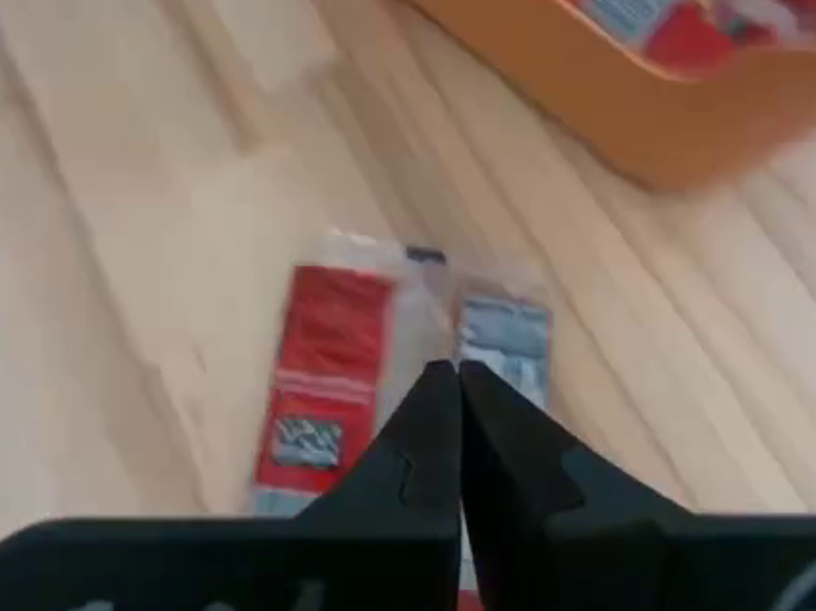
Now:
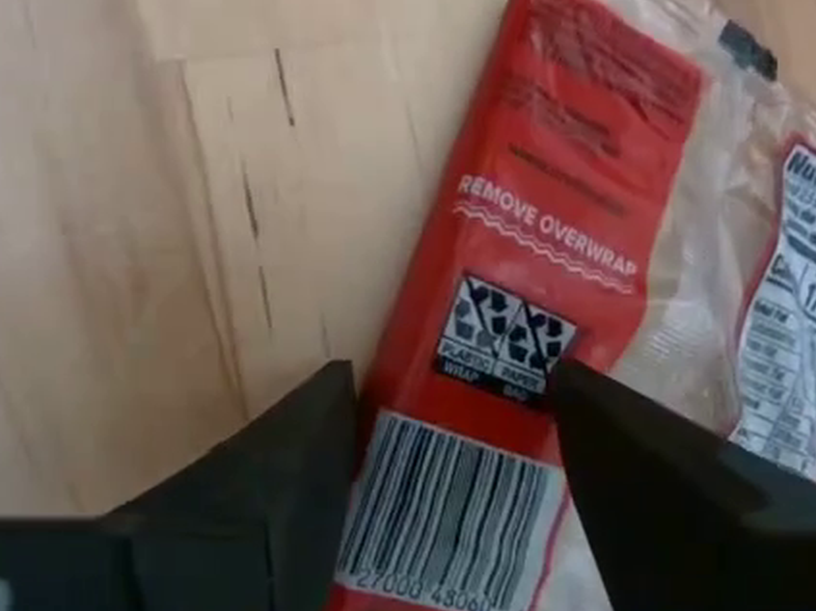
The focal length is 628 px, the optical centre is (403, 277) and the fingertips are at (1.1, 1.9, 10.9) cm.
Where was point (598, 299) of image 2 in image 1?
[352, 410]
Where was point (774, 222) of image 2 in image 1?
[457, 338]
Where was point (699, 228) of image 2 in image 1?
[405, 358]
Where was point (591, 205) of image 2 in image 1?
[340, 365]
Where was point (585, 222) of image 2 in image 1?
[339, 374]
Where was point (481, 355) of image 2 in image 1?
[298, 452]
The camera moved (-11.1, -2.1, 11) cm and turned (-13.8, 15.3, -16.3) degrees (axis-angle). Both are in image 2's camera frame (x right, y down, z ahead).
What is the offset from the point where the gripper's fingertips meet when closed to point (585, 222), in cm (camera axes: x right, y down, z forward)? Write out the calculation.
In image 1: (339, 374)
Lens distortion: small
With the camera's turn undone = (339, 374) rotated by (13.8, -15.3, 16.3) degrees = (158, 176)
Parallax in x = 158 - 585 = -427 px
Pixels from centre = 158 - 403 = -245 px
Depth = (focal length * move right - pixels from centre * move ahead) / parallax = (628 * (-11.1) - (-245) * 11) / (-427) = (-6970.8 - (-2695)) / (-427) = -4275.8 / (-427) = 10.0 cm
Right of the camera = (x - centre x) * depth / focal length = (585 - 403) * 10.0 / 628 = 2.9 cm
Down from the camera = (y - centre y) * depth / focal length = (222 - 277) * 10.0 / 628 = -0.9 cm
From the fingertips = (right, down, depth) - fingertips = (2.9, -0.9, 10.0) - (1.1, 1.9, 10.9) = (1.8, -2.8, -0.9) cm
Between the fingers? no
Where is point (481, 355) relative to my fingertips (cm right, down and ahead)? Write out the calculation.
In image 1: (298, 452)
Lens distortion: small
With the camera's turn undone = (298, 452) rotated by (13.8, -15.3, 16.3) degrees = (94, 243)
Parallax in x = 94 - 481 = -387 px
Pixels from centre = 94 - 403 = -309 px
Depth = (focal length * move right - pixels from centre * move ahead) / parallax = (628 * (-11.1) - (-309) * 11) / (-387) = (-6970.8 - (-3399)) / (-387) = -3571.8 / (-387) = 9.2 cm
Right of the camera = (x - centre x) * depth / focal length = (481 - 403) * 9.2 / 628 = 1.1 cm
Down from the camera = (y - centre y) * depth / focal length = (355 - 277) * 9.2 / 628 = 1.1 cm
From the fingertips = (right, down, depth) - fingertips = (1.1, 1.1, 9.2) - (1.1, 1.9, 10.9) = (0.0, -0.8, -1.7) cm
Between the fingers? maybe
